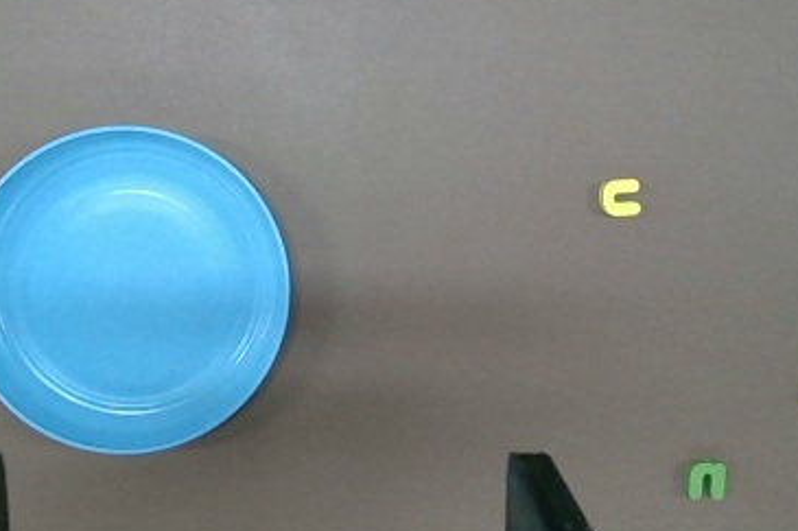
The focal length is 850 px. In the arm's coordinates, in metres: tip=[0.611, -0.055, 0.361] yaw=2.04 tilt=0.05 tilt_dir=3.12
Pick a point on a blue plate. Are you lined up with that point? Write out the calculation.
Blue plate: pixel (127, 289)
Spot straight below the gripper: (283, 226)
Gap right in the image ≈ -0.097 m
Gap up in the image ≈ -0.036 m
Image right, in the arm's axes = (cos(yaw), sin(yaw)) = (cos(2.04), sin(2.04)) = (-0.452, 0.892)
Image up, in the arm's axes = (-sin(yaw), cos(yaw)) = (-0.892, -0.452)
Move = gap right × image right + gap up × image up = -0.097 × (-0.452, 0.892) + (-0.036) × (-0.892, -0.452) = (0.076, -0.070) m
Target = tip + move = (0.611, -0.055) + (0.076, -0.070) = (0.687, -0.125) m
Length of the move = √(0.076² + (-0.070)²) = 0.103 m
Lined up (within 0.02 m)? 0.103 ≥ 0.02, so no
